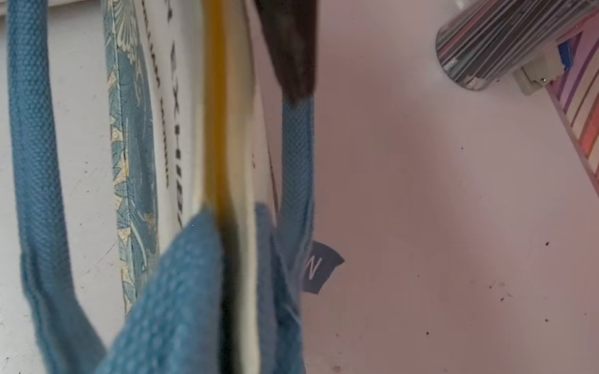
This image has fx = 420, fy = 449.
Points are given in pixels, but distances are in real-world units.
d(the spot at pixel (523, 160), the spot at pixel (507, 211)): 2.5 inches.
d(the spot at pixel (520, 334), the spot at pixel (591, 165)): 9.5 inches.
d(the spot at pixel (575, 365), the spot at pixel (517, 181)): 7.2 inches.
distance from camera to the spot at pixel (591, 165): 22.6 inches.
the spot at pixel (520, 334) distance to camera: 18.0 inches.
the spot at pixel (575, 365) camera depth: 18.7 inches.
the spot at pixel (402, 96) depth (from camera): 18.7 inches.
